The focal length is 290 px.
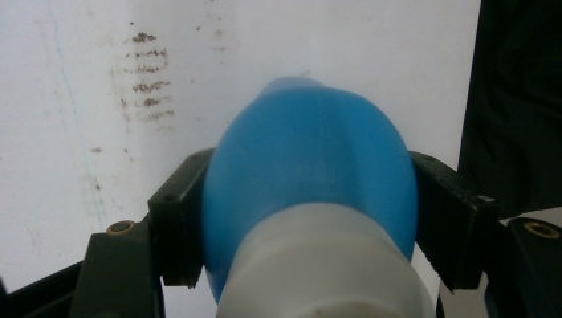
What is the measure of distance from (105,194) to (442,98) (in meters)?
0.277

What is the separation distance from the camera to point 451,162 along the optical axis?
228 millimetres

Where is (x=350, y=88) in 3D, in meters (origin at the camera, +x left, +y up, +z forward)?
(-0.051, 0.053, 0.213)

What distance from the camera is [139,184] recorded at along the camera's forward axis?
0.765 feet

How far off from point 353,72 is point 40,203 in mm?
274

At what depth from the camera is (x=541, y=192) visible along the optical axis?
0.328 metres

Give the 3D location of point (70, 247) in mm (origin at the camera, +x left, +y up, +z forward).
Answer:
(184, -77, 249)

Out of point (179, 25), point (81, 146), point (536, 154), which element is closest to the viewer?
point (179, 25)

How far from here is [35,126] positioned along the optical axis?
0.725ft

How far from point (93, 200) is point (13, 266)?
104mm

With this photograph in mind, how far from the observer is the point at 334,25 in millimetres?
202

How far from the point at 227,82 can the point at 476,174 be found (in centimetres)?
30.7

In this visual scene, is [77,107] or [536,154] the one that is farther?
[536,154]

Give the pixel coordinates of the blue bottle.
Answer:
(312, 172)

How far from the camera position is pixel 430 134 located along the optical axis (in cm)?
22.2

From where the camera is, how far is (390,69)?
21.0 cm

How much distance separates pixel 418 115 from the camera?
218 mm

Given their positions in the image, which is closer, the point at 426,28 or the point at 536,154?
the point at 426,28
